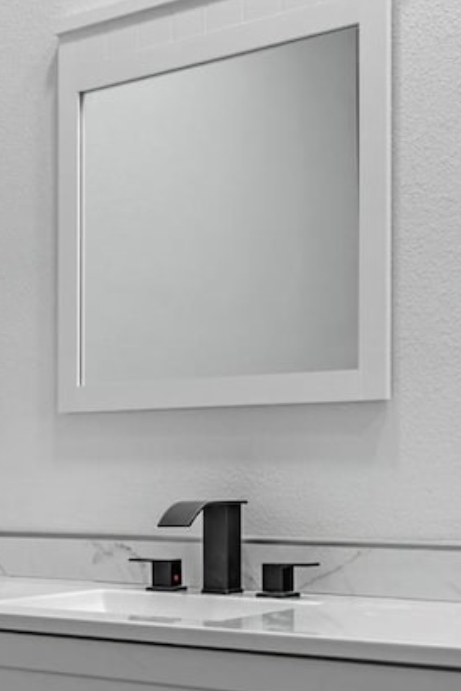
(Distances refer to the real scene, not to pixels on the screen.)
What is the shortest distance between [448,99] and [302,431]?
52 cm

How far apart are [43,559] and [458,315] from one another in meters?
0.85

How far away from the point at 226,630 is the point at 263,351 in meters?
0.64

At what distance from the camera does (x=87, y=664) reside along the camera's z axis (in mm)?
1427

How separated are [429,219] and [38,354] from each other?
2.49 feet

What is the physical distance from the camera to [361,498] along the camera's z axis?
1.78 meters

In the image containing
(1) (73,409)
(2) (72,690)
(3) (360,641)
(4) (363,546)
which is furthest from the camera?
(1) (73,409)

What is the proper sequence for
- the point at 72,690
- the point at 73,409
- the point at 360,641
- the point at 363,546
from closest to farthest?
the point at 360,641
the point at 72,690
the point at 363,546
the point at 73,409

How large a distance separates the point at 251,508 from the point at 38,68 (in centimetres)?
90

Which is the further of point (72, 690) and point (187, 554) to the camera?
point (187, 554)

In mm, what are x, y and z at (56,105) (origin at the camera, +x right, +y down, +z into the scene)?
(-305, -414, 2172)

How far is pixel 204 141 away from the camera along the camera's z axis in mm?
1990

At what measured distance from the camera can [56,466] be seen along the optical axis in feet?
6.86

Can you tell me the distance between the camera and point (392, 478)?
5.74ft

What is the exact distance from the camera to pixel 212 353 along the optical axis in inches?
75.9

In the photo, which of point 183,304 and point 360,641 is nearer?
point 360,641

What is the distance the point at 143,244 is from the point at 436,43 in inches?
22.2

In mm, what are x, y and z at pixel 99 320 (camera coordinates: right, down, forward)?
(-224, -40, 2068)

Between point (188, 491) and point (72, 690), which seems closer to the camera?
point (72, 690)

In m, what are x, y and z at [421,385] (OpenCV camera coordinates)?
(0.27, 0.06, 1.74)

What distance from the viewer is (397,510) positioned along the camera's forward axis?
68.5 inches

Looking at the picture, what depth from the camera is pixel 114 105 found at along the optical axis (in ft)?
6.89

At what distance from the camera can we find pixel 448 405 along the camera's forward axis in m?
1.72
